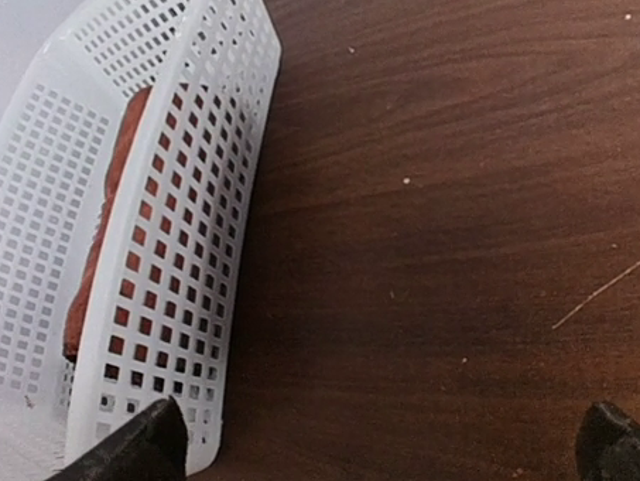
Q1. teleop check: sideways distance from claw to the white perforated basket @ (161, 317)?
A1. 8.7 cm to the left

